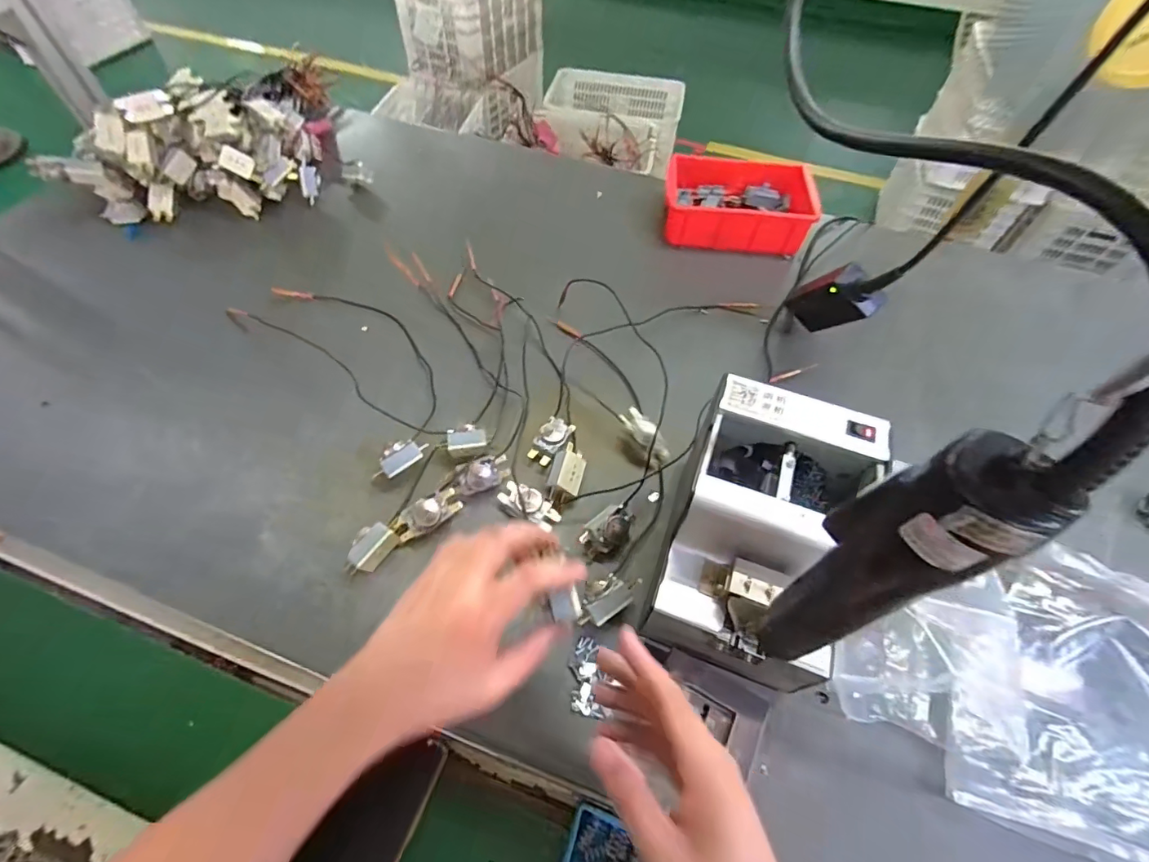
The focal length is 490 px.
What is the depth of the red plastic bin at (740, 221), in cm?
71.5
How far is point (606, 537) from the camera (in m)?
0.440
